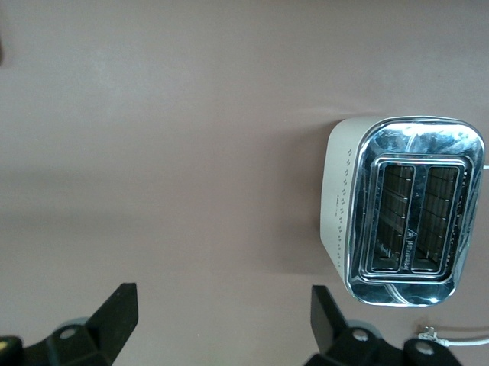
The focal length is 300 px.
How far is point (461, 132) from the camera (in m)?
0.34
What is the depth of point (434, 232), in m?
0.38
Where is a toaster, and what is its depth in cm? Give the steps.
Position in the image: (401, 179)
Endpoints: (391, 305), (408, 117)
Apparent size = sqrt((408 - 391)^2 + (305 - 117)^2) = 189 px
True size: about 24.2 cm
Distance from the camera = focal length * true size / apparent size = 300 * 24.2 / 189 = 38.4 cm
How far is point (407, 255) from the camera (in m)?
0.37
